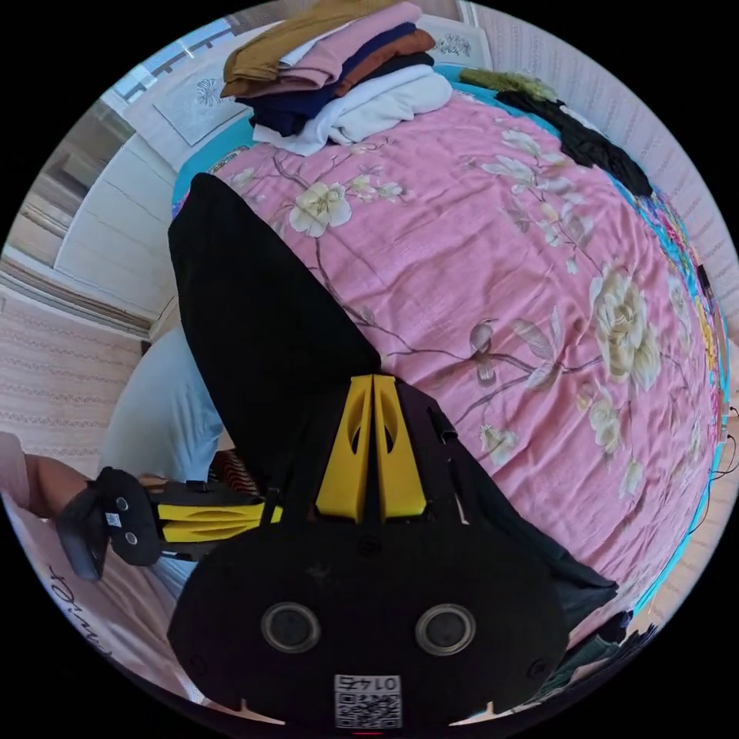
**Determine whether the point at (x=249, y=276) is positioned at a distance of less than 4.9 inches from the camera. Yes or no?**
No.

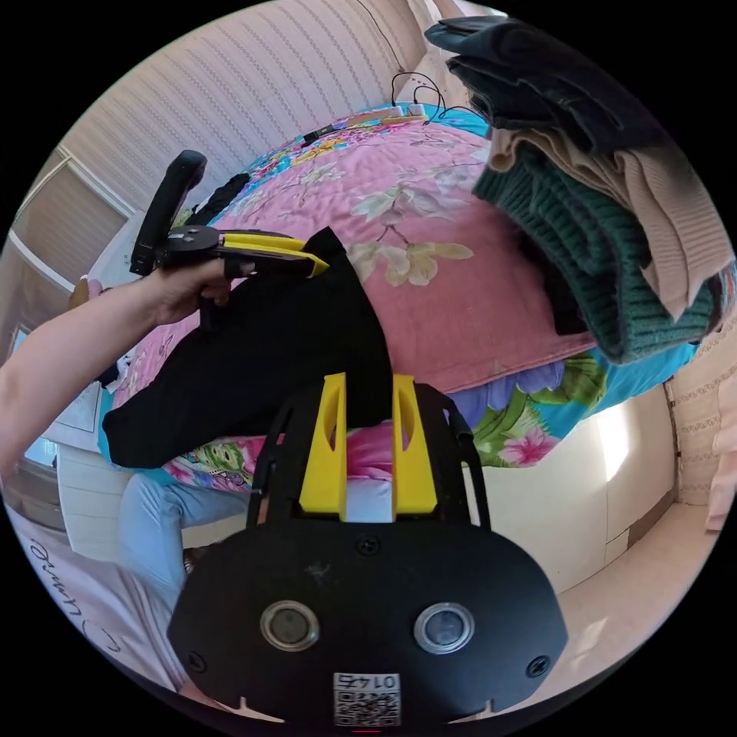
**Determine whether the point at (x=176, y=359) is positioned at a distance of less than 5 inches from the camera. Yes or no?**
No.

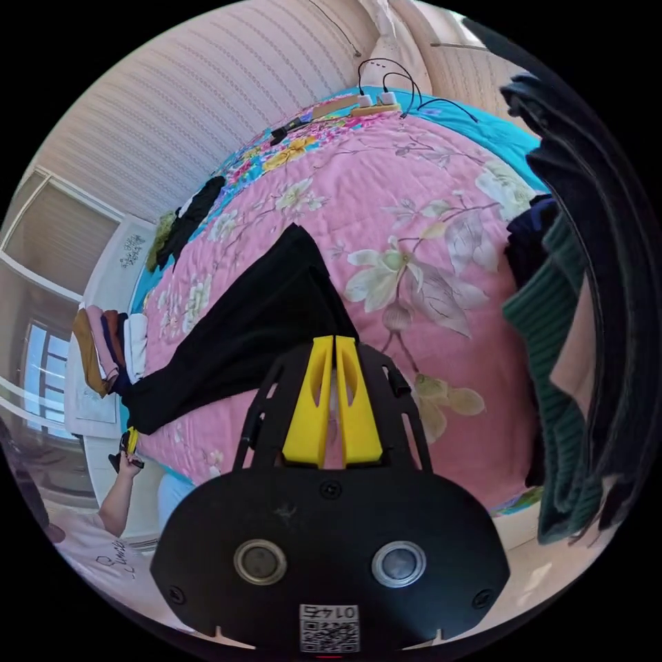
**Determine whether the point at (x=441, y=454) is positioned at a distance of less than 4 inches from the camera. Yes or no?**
No.

